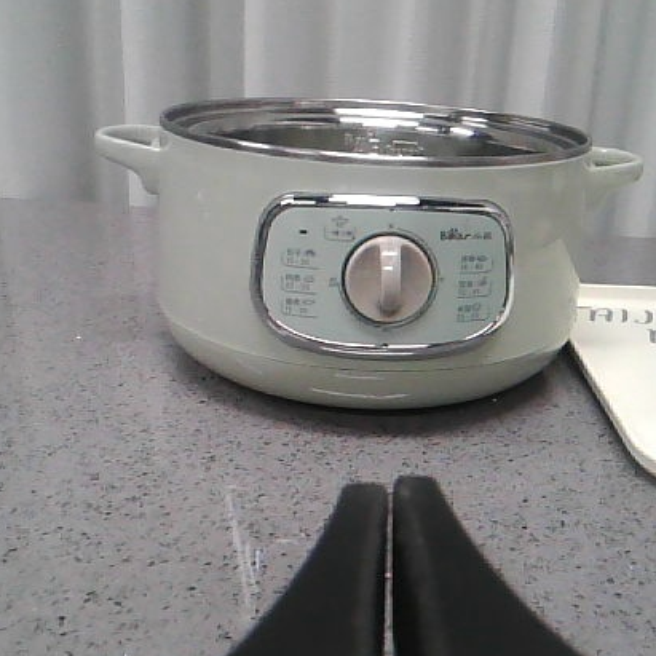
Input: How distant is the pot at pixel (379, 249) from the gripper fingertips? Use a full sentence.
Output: The Euclidean distance from the gripper fingertips to the pot at pixel (379, 249) is 22.5 centimetres.
